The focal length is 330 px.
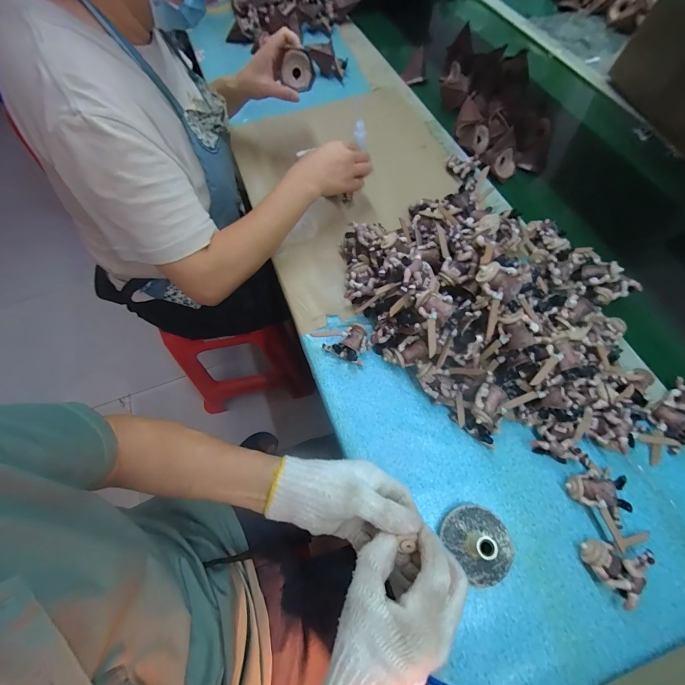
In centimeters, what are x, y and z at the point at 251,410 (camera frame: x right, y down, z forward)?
(-33.0, 24.8, 121.9)

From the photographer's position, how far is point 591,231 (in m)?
0.853

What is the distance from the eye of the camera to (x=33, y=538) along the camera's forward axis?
0.726 feet

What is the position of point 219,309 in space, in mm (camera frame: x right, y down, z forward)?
(-241, -64, 655)

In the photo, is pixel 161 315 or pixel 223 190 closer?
pixel 223 190

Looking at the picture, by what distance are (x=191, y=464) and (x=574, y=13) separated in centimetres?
145.8

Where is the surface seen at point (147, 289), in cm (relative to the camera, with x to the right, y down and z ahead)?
(-37.2, -10.2, 63.8)

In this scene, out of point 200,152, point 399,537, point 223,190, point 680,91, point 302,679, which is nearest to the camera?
point 399,537

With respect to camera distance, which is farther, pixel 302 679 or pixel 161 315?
pixel 161 315

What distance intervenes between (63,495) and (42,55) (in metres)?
0.413

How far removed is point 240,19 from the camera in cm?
85.2

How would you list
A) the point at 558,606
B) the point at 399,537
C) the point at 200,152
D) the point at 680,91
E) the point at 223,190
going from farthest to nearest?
the point at 680,91
the point at 223,190
the point at 200,152
the point at 558,606
the point at 399,537

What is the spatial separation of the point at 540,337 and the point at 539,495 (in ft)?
0.632

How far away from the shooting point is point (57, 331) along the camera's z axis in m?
1.463

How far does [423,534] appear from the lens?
12.36 inches

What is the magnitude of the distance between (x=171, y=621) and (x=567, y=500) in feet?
1.450

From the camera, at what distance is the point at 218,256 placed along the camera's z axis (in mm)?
474

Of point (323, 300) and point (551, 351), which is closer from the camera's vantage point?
point (551, 351)

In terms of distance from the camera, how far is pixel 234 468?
35.2 cm

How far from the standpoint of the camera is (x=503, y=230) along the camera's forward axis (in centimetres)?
51.0

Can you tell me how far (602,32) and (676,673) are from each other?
52.94 inches

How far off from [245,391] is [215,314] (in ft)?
1.572

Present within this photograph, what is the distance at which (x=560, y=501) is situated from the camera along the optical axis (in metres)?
0.404
